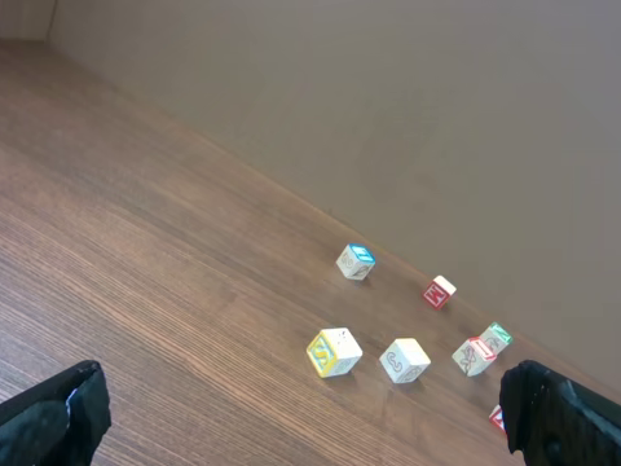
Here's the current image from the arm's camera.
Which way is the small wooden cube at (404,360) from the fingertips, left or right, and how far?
Right: 0.082 metres

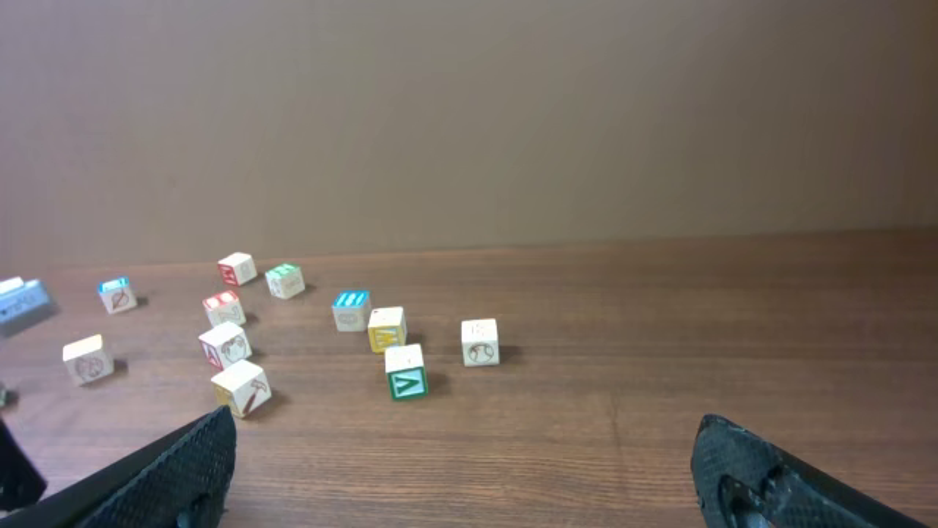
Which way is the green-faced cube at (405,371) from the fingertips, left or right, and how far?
Left: 0.048 metres

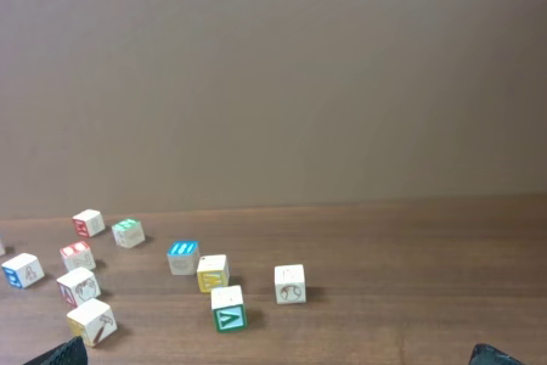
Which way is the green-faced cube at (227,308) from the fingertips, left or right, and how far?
Left: 0.048 metres

